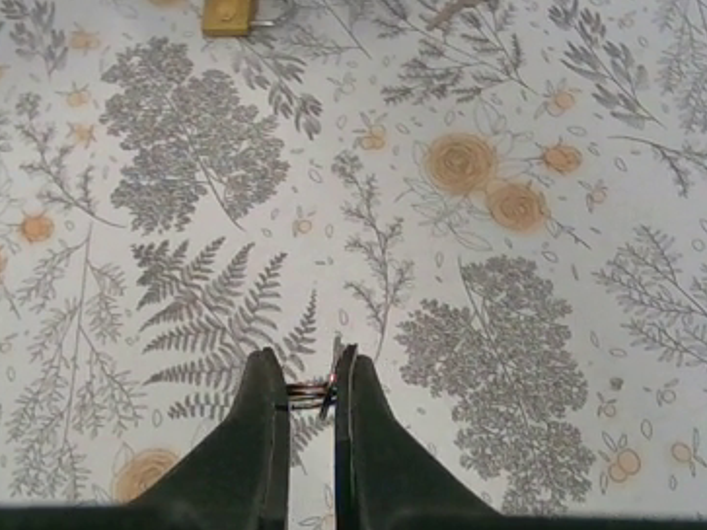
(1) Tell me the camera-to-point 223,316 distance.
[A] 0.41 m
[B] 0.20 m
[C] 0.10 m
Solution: A
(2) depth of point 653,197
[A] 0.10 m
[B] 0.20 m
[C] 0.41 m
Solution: C
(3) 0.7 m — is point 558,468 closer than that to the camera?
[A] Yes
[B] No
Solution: A
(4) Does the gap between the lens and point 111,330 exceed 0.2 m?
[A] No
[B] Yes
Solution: B
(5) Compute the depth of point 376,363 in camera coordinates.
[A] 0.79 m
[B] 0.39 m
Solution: B
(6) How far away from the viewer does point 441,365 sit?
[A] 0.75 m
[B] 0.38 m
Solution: B
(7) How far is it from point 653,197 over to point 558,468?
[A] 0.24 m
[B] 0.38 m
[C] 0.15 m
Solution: C
